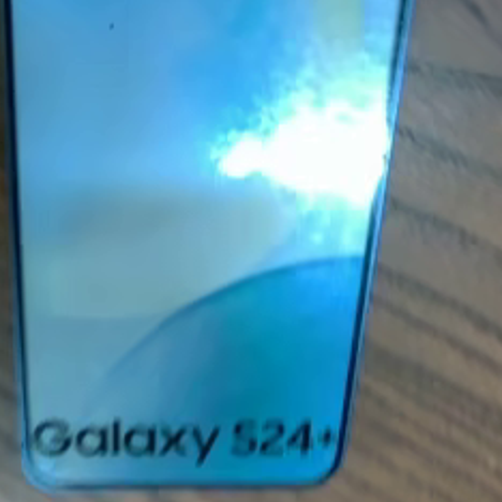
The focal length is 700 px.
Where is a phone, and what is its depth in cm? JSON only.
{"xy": [204, 80], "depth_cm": 13.1}
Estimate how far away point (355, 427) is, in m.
0.174
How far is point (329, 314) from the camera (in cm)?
15.0
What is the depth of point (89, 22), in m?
0.127
